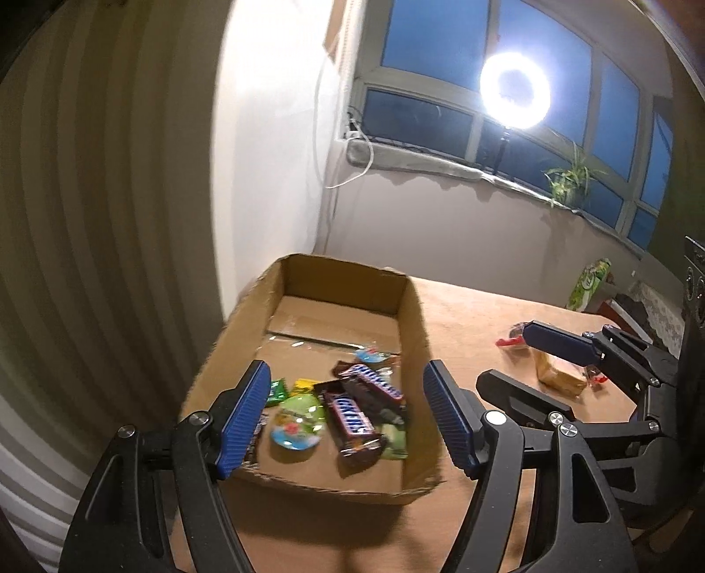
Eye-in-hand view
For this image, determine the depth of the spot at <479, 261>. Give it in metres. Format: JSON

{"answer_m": 0.850}

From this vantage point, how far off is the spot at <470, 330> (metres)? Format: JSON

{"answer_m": 0.356}

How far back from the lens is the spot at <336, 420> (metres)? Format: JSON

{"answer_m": 0.201}

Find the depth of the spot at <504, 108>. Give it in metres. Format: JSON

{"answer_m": 0.620}

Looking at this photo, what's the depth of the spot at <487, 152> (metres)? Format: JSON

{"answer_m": 1.273}

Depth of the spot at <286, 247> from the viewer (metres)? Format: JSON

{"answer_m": 0.452}

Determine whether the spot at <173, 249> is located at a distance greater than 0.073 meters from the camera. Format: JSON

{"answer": true}

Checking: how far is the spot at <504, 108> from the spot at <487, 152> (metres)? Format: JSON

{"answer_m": 0.752}

